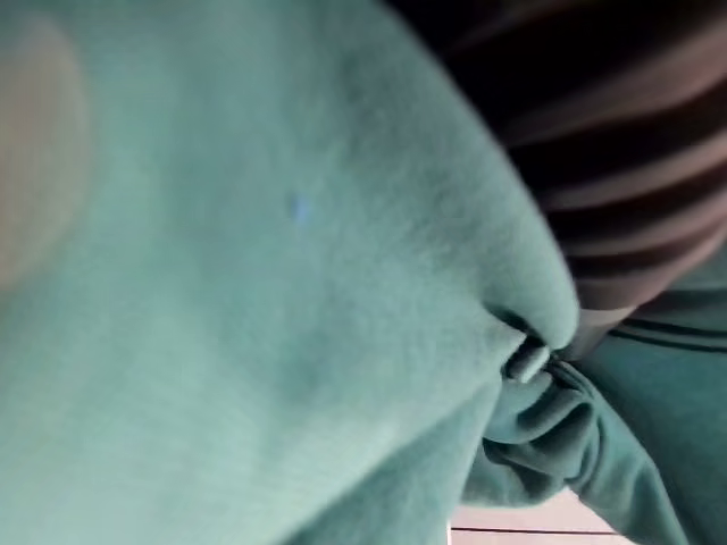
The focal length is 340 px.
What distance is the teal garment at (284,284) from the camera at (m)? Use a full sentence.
The estimated depth of the teal garment at (284,284) from the camera is 0.058 metres.
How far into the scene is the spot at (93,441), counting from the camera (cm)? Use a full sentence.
The spot at (93,441) sits 4.6 centimetres from the camera.
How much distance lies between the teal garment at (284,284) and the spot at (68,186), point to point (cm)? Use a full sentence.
The Euclidean distance from the teal garment at (284,284) to the spot at (68,186) measures 3.3 centimetres.
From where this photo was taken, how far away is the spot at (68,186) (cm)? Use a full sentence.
From where the picture was taken, the spot at (68,186) is about 4.9 centimetres away.
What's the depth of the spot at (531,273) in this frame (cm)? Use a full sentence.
The depth of the spot at (531,273) is 6.6 centimetres.
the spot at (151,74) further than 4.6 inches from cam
No
